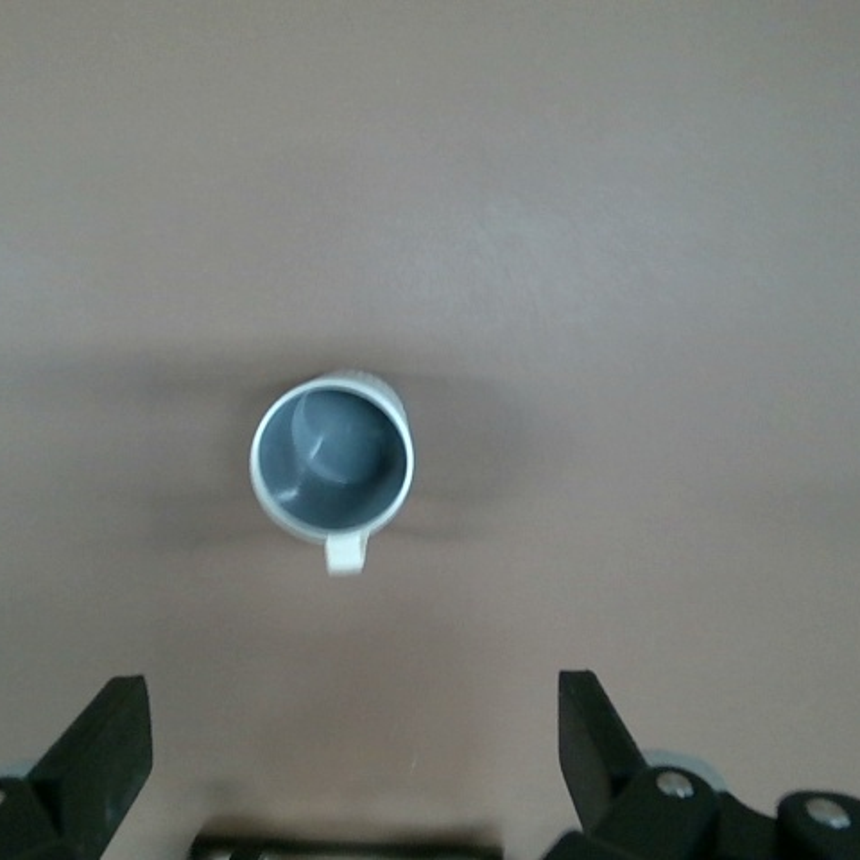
Along the tool axis, the cup at pixel [330, 457] sits beyond the tool tip by twenty-eight centimetres.
To grasp the cup at pixel [330, 457], the jaws have to slide left.
Judging by the wrist camera, the tool tip reaches alignment with the cup at pixel [330, 457] by moving up.
